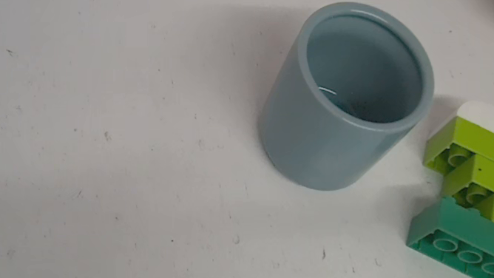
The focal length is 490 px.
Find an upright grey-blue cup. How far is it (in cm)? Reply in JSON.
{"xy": [308, 146], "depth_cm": 27.3}
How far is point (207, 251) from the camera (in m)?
0.28
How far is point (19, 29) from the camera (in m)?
0.31
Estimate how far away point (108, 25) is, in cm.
32.8
